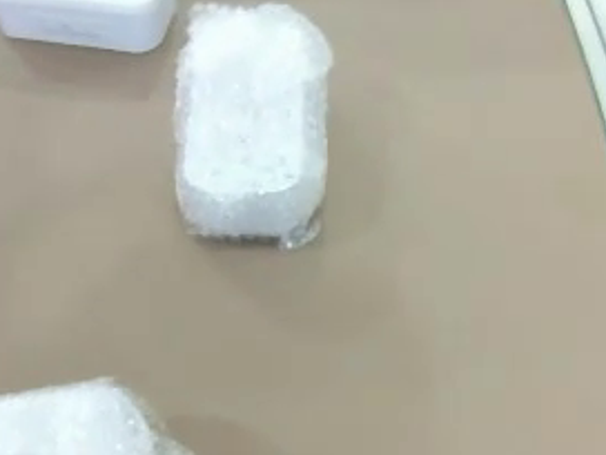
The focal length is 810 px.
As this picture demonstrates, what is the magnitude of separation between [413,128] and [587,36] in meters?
0.369

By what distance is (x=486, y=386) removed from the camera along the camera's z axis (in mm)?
466

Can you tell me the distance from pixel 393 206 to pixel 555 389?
155mm

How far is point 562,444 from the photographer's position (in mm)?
450

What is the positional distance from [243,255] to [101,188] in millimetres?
107

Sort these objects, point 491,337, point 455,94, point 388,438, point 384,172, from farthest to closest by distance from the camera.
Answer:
point 455,94, point 384,172, point 491,337, point 388,438

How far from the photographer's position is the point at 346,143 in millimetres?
550

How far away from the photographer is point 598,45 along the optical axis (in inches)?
31.93

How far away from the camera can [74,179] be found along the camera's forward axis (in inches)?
20.69

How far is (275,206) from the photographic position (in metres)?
0.470

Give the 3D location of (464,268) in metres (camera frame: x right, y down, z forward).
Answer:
(0.102, 0.024, 0.506)

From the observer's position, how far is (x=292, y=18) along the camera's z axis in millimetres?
512

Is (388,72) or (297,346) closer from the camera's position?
(297,346)

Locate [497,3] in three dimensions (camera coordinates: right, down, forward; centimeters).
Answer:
(16.1, -18.2, 63.3)

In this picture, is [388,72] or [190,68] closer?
[190,68]

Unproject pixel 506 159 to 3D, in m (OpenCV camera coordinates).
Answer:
(0.142, -0.049, 0.553)

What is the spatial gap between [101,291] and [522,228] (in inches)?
10.79

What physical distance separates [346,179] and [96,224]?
165 mm

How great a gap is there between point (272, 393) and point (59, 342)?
0.132m

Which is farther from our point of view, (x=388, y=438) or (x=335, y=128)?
(x=335, y=128)

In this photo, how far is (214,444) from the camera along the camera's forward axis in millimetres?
438

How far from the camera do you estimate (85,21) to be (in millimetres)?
563

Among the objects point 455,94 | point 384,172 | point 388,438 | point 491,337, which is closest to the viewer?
point 388,438
